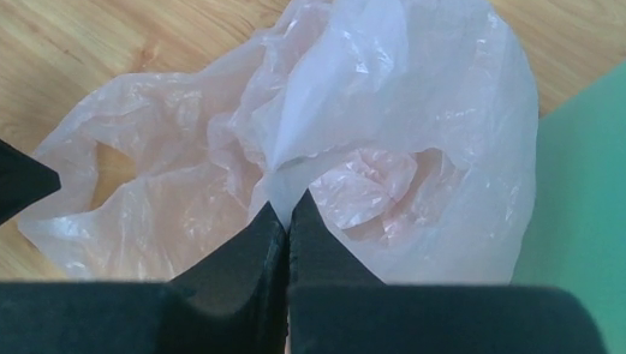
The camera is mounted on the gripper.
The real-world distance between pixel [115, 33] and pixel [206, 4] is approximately 8 cm.
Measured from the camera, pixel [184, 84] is 40 cm away.
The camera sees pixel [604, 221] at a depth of 24 cm.
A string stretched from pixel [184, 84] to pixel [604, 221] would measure 30 cm.
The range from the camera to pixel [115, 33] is 44 cm.
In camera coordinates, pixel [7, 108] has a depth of 43 cm.
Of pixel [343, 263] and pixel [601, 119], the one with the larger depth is pixel [601, 119].
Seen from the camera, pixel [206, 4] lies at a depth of 44 cm.
